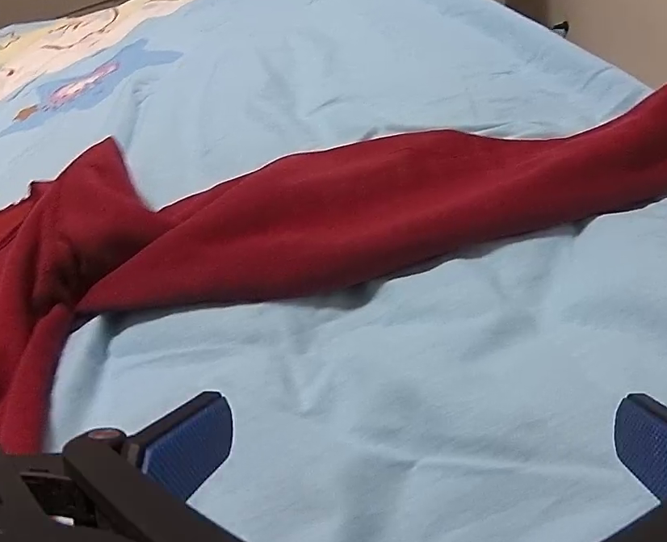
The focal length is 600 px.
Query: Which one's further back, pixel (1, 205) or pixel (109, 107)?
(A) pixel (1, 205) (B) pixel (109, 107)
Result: B
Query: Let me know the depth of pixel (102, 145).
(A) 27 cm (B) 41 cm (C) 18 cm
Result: B
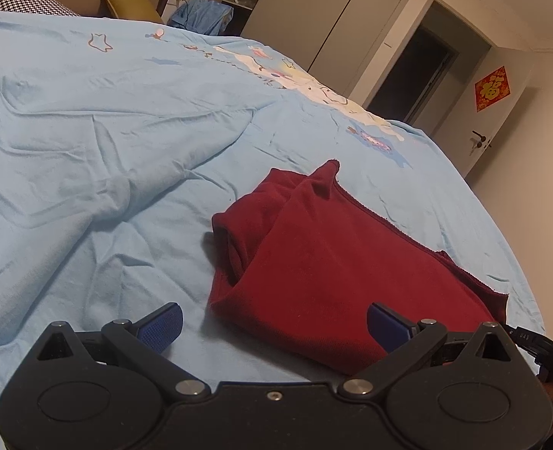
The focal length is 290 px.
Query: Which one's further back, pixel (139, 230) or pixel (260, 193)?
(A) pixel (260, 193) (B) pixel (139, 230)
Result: A
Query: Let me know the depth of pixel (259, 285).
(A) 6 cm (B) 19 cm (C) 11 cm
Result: B
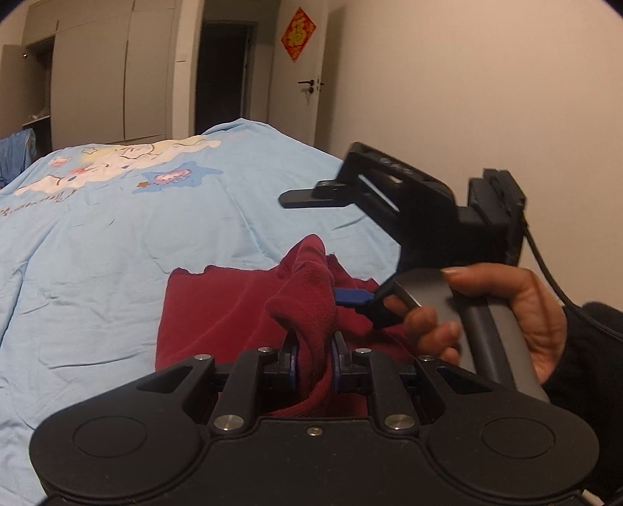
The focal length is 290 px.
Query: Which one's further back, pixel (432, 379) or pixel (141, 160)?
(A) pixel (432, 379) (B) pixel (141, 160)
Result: B
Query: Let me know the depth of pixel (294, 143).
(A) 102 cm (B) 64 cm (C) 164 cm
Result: A
